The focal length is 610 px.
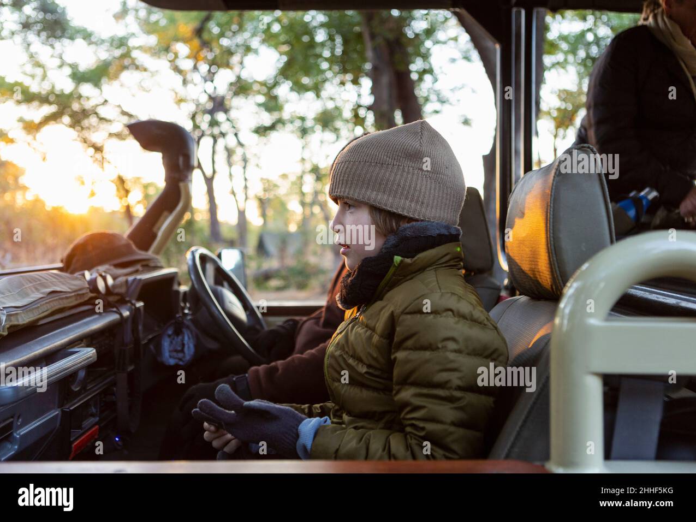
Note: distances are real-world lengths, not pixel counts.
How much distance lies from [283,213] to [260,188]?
21.7 feet

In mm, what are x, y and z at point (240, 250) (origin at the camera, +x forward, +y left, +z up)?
(3240, 568, 56)

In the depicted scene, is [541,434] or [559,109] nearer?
[541,434]

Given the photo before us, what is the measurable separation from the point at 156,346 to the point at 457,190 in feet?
5.15

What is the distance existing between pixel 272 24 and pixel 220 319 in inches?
282

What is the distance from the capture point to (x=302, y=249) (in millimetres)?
16245

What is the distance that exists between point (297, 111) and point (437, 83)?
3550mm

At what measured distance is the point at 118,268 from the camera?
2.47 meters

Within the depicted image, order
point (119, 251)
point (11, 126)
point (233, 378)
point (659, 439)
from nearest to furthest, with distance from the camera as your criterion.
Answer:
point (659, 439), point (233, 378), point (119, 251), point (11, 126)

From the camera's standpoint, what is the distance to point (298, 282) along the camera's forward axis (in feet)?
48.0

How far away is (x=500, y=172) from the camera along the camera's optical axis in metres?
2.59

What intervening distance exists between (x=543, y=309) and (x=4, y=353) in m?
1.21

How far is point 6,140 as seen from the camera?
12.3 metres

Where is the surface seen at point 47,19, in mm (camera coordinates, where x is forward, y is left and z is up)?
(11883, 5835, 4675)

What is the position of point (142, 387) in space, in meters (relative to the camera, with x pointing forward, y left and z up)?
(2.37, 0.80, -0.49)

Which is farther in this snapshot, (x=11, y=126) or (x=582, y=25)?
(x=11, y=126)

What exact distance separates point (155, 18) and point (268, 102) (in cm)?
273

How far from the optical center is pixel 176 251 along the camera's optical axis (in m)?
11.9

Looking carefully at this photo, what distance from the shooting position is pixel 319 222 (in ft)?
71.6

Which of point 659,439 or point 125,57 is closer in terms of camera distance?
point 659,439

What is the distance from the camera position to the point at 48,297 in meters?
1.74

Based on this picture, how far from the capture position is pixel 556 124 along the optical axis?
31.0 feet
